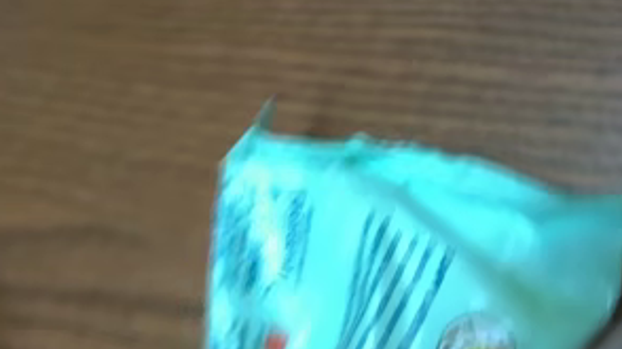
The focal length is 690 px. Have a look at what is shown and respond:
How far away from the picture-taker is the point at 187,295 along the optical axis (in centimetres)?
18.3

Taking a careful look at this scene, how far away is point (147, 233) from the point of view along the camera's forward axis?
19.3cm

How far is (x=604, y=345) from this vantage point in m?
0.135

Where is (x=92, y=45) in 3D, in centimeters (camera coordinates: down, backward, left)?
(-4.2, -21.9, 7.1)

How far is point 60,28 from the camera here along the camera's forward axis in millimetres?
229

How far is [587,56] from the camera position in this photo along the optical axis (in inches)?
5.75

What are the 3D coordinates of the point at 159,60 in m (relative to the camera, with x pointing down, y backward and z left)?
(-0.034, -0.204, 0.046)

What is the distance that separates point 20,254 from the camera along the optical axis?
21.7cm

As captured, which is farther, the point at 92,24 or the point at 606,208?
the point at 92,24

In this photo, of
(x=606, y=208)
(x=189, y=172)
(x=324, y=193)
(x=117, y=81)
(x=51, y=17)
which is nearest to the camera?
(x=606, y=208)

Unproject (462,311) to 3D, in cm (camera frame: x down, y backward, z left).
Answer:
(2.3, -11.7, -2.5)

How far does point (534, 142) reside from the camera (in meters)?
0.148

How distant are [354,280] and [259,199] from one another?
0.086 ft

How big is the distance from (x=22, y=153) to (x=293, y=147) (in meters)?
0.129

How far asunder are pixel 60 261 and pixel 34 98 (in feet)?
0.194

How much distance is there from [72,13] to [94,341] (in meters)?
0.109

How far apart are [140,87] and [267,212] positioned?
0.088 meters

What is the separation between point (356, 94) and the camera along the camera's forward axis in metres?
0.170

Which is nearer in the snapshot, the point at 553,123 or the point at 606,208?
the point at 606,208

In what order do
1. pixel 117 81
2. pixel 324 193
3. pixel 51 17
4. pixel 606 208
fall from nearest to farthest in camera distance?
pixel 606 208
pixel 324 193
pixel 117 81
pixel 51 17

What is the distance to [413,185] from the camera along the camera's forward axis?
0.126 m

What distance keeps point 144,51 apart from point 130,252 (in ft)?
0.201

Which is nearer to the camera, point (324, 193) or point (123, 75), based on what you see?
point (324, 193)
